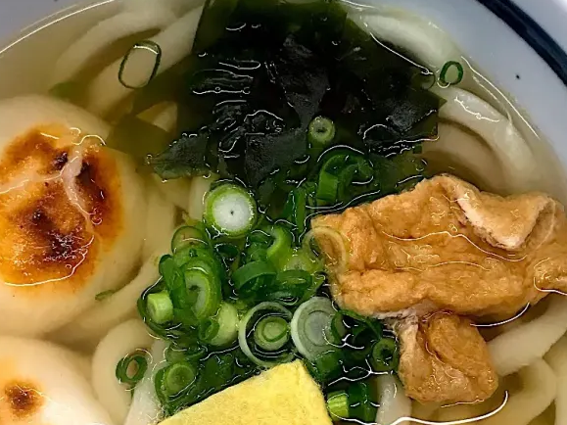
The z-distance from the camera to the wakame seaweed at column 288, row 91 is 25.8 centimeters.
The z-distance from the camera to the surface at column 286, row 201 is 25.4 centimeters.
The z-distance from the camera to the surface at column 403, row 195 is 24.8 centimeters.
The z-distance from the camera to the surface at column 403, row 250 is 24.7 centimeters.
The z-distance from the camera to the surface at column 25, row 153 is 24.8 centimeters.
